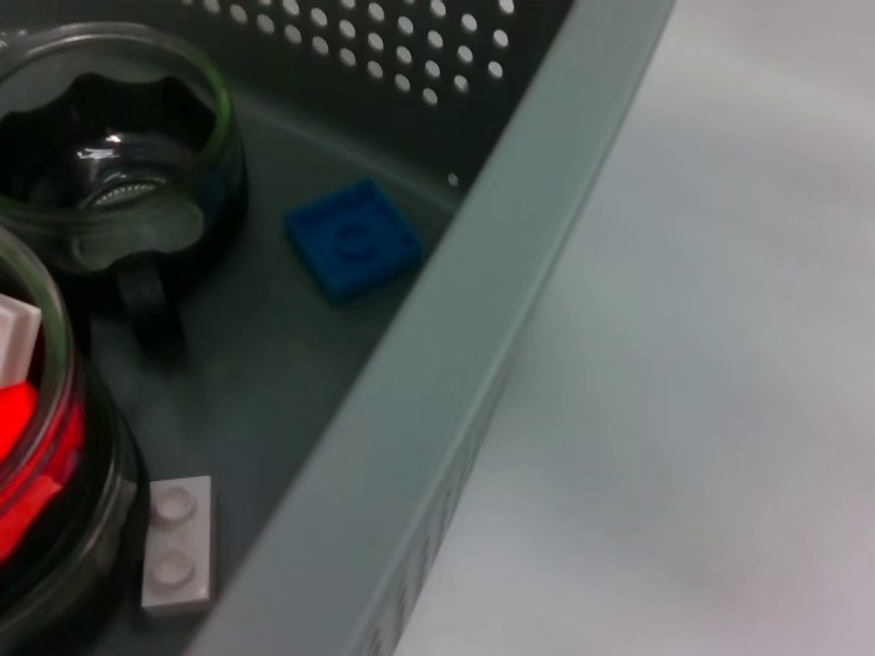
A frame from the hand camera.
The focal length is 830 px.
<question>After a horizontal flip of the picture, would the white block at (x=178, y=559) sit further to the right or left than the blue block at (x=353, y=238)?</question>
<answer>right</answer>
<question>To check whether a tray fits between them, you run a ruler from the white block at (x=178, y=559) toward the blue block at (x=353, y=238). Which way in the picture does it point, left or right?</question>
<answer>right</answer>
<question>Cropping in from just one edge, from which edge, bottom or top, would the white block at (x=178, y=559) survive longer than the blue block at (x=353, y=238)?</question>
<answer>top</answer>
